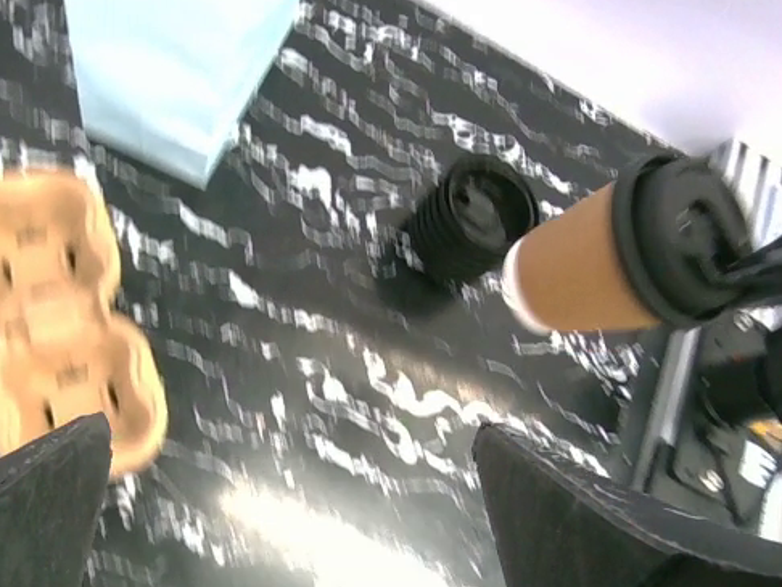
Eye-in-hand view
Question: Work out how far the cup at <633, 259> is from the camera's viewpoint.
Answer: around 11in

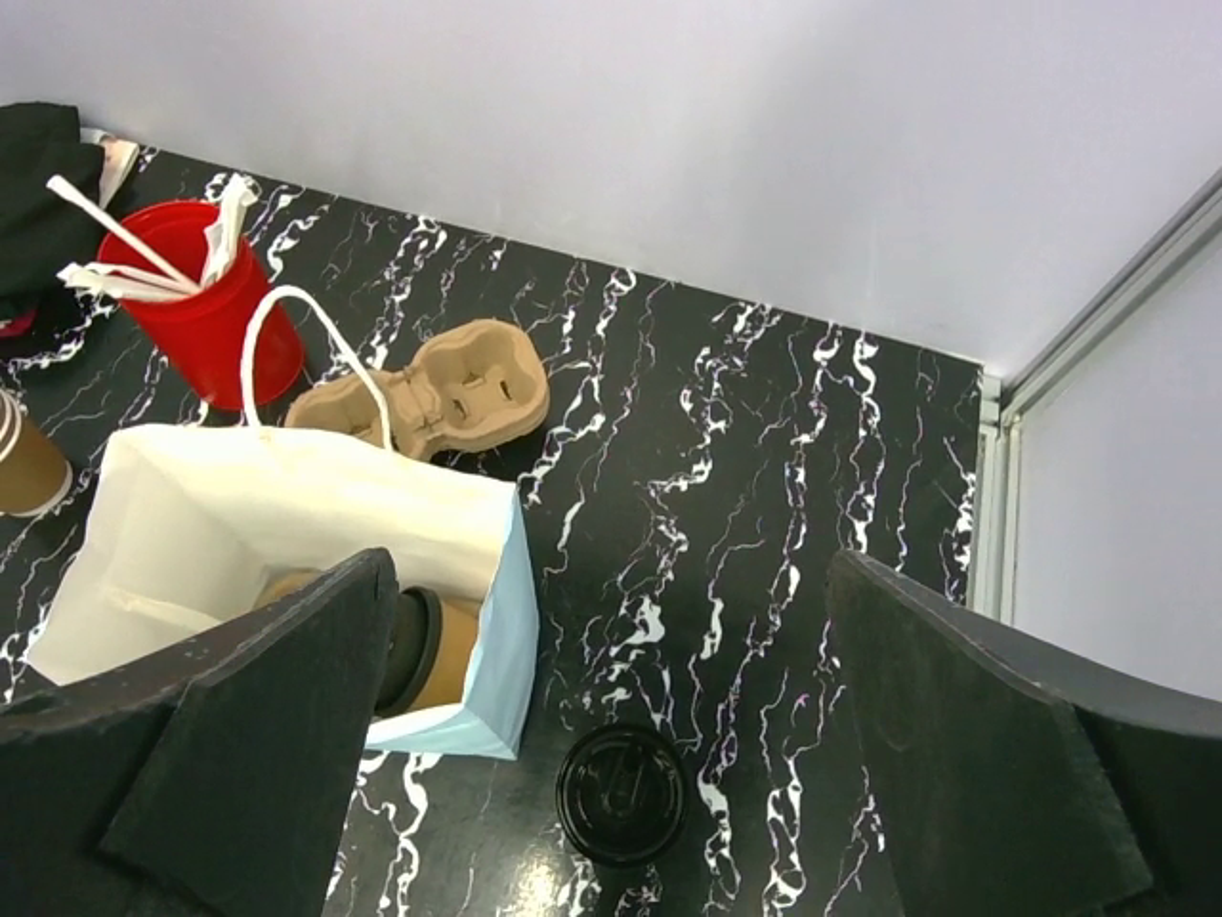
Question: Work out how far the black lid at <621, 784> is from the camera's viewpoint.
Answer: around 20in

